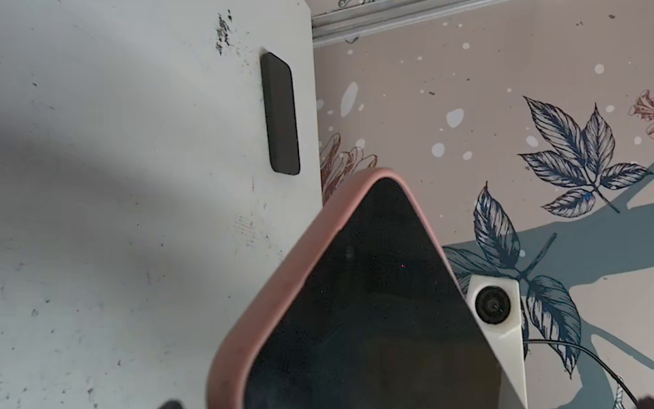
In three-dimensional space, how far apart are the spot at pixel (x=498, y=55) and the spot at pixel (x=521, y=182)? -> Around 8.7 inches
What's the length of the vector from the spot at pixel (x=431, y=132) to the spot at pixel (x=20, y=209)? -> Around 23.8 inches
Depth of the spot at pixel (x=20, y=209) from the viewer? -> Around 11.7 inches
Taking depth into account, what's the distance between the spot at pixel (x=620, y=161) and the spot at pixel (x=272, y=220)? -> Around 20.5 inches
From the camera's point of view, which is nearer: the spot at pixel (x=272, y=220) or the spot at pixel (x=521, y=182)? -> The spot at pixel (x=272, y=220)
